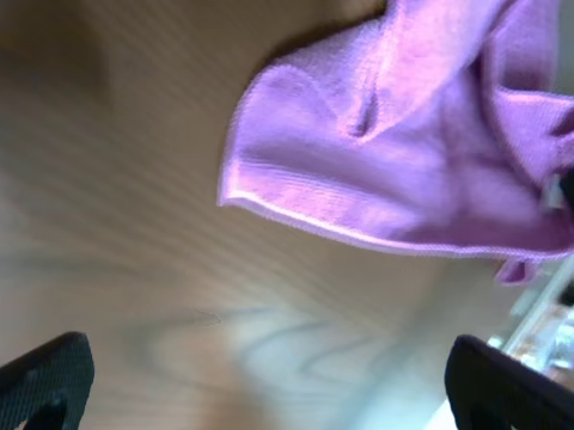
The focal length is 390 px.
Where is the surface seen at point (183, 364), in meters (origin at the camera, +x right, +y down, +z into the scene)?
(-0.067, 0.097, 0.248)

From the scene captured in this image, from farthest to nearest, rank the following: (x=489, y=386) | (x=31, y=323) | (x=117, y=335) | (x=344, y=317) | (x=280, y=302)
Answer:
(x=344, y=317) > (x=280, y=302) > (x=117, y=335) > (x=31, y=323) > (x=489, y=386)

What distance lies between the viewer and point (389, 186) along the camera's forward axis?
239 mm

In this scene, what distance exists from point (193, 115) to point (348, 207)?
0.099m

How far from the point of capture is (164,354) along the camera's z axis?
0.231 meters

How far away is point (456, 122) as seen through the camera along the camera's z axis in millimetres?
267

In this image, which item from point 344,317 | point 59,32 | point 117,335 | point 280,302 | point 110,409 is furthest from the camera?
point 344,317

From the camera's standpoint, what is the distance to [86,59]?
0.133 metres

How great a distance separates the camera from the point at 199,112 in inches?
6.78

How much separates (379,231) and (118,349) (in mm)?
159

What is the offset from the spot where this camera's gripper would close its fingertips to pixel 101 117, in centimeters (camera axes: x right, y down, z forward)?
(-6.5, -7.1, 5.0)

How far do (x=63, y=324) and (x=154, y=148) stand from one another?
94 mm

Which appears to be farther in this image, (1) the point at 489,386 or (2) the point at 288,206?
(2) the point at 288,206

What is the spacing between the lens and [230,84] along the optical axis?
0.176 metres

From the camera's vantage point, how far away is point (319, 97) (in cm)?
20.7

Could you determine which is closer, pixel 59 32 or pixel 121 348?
pixel 59 32

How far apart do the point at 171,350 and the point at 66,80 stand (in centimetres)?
16.6

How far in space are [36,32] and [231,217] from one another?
123 mm

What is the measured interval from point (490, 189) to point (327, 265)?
4.94 inches

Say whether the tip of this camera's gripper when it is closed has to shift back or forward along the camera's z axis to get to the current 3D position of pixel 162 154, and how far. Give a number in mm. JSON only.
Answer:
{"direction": "forward", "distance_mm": 74}

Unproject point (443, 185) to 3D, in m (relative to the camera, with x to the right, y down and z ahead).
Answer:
(0.100, -0.019, 0.255)

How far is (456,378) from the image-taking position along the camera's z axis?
0.093 metres

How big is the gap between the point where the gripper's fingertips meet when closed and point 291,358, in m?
0.263

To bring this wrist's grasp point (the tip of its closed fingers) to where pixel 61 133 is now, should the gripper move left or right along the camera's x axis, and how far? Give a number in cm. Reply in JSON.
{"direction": "left", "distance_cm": 7.7}

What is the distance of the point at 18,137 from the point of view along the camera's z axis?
0.130 meters

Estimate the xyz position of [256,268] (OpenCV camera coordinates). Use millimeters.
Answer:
(-20, 34, 250)

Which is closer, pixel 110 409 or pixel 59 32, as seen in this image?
pixel 59 32
